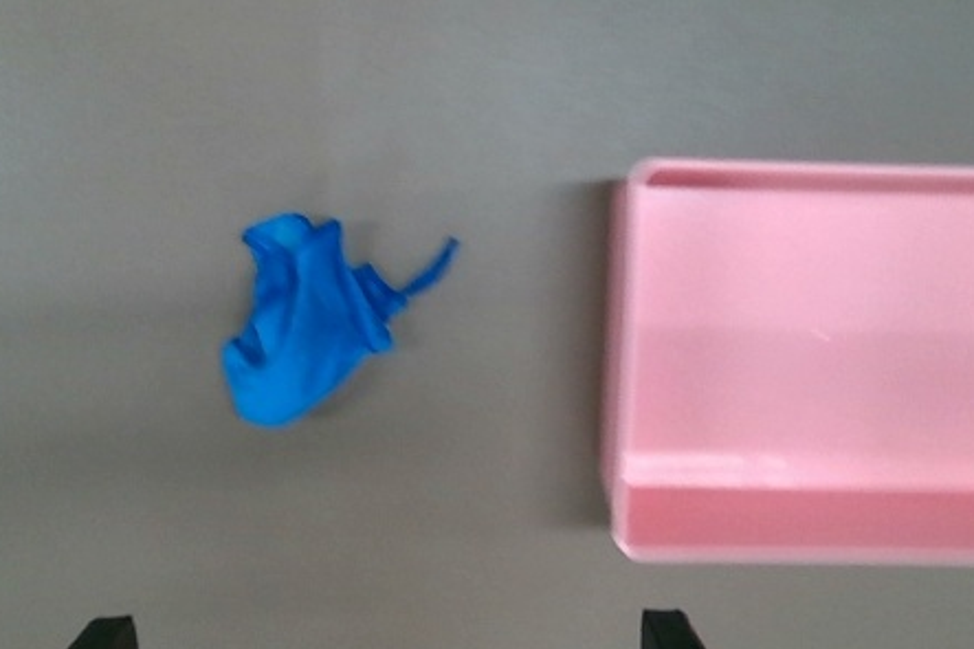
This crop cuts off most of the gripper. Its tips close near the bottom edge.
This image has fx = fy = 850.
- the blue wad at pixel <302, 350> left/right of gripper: Left
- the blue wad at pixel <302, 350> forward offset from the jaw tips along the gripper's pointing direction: 41 centimetres
